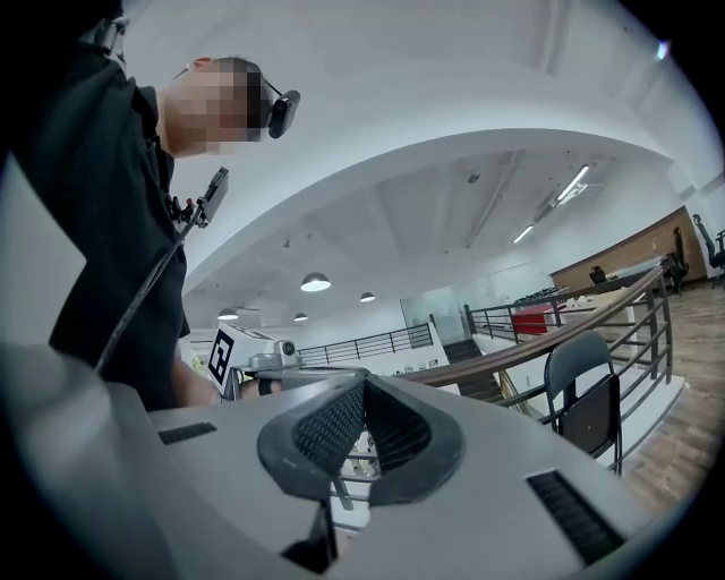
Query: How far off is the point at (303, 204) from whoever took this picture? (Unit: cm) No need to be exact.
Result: around 112 cm
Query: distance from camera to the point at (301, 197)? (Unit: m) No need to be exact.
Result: around 1.06 m
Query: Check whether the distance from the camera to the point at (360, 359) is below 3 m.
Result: no
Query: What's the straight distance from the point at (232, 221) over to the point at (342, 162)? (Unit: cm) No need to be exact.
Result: around 107 cm
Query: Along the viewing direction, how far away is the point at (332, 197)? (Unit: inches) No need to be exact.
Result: around 44 in
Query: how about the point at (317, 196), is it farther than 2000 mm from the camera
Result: no
